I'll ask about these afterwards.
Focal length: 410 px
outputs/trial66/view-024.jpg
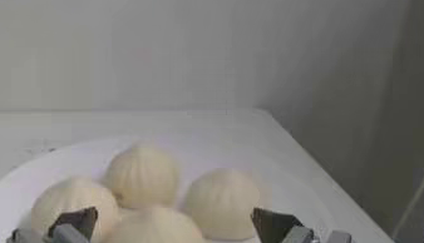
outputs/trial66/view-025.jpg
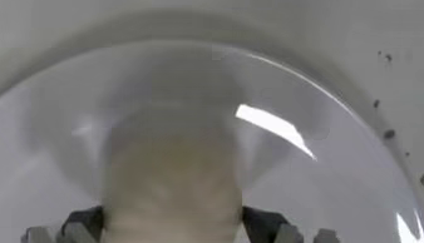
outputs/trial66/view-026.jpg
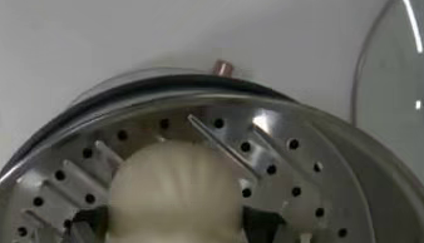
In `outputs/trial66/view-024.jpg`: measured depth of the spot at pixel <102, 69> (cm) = 65.4
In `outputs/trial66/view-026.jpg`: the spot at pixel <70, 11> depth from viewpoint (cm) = 36.9
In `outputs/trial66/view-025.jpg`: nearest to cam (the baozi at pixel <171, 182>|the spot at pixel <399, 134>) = baozi at pixel <171, 182>
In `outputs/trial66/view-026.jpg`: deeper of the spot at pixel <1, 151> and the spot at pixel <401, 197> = spot at pixel <1, 151>
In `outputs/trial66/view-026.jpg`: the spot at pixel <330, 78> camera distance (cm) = 43.9
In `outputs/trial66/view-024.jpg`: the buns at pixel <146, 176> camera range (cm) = 39.9
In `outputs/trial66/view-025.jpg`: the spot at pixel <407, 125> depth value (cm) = 28.9
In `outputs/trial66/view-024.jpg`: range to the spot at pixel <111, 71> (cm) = 65.9
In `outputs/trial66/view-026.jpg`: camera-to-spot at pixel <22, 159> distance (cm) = 18.2
